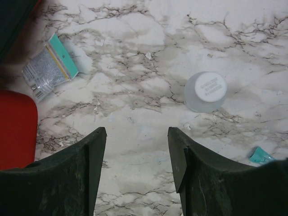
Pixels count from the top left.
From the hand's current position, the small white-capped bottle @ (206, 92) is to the right.
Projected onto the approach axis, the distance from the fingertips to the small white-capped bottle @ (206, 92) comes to 0.033 meters.
